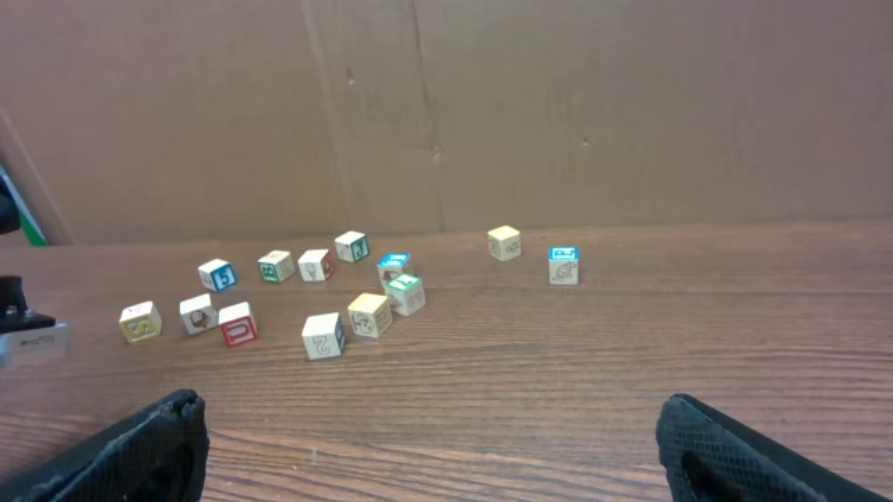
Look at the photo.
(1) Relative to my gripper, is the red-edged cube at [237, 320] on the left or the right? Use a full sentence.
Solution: Compared with the jaws, the red-edged cube at [237, 320] is off to the left.
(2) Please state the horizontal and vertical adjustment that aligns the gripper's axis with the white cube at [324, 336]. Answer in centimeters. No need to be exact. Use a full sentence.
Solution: The alignment correction needed for the white cube at [324, 336] in the gripper's own frame is 11 cm left and 17 cm down.
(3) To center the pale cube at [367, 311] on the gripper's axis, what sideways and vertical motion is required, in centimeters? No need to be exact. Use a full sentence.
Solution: The in-plane displacement from the gripper axis to the pale cube at [367, 311] amounts to 7 cm left and 16 cm down.
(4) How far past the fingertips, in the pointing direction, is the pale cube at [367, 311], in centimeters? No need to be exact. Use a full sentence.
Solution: The forward offset of the pale cube at [367, 311] from the gripper's fingertips along the gripper's axis is 30 cm.
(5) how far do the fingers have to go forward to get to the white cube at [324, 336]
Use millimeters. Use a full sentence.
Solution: Only counting the approach direction, the white cube at [324, 336] is forward of the fingertip plane by 271 mm.
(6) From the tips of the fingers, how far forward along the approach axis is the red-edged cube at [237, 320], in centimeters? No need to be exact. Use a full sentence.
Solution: Counting only the direction the gripper points, the red-edged cube at [237, 320] is ahead of the jaw tips by 31 cm.
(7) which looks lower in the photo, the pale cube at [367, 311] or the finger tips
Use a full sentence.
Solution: The finger tips are lower in the photo.
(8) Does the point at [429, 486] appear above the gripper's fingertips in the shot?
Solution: No.
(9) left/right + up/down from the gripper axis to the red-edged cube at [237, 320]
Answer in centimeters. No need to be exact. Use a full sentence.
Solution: The alignment correction needed for the red-edged cube at [237, 320] in the gripper's frame is 21 cm left and 18 cm down.
